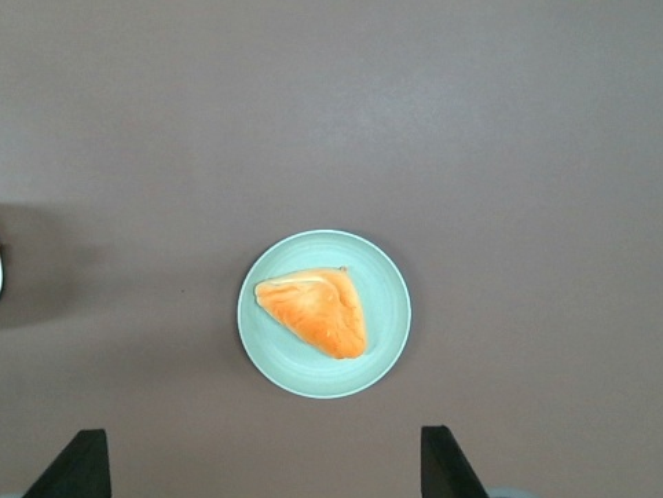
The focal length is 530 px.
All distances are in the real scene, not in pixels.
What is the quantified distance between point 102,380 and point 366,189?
394mm

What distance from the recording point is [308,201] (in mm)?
615

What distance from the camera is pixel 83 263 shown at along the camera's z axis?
61.3 centimetres

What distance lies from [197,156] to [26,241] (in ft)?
0.750

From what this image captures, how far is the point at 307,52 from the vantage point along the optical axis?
0.594 m

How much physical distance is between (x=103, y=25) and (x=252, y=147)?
0.711ft

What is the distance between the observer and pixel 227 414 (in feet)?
2.113

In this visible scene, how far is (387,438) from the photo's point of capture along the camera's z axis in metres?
0.657

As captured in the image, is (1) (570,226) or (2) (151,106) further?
(1) (570,226)

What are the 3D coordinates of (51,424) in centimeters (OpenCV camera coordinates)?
(-34.7, 21.7, 63.7)

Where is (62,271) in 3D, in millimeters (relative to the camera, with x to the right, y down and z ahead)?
(-321, 27, 613)

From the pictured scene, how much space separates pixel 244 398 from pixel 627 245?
1.613 feet

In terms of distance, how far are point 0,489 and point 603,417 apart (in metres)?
0.756

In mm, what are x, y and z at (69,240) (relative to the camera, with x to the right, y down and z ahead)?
(-310, -11, 609)

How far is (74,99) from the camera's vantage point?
0.588 meters

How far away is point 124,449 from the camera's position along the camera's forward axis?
644 mm

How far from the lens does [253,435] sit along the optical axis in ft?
2.130

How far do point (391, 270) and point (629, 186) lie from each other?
29.4 centimetres

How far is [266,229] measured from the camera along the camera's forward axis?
61.7 cm
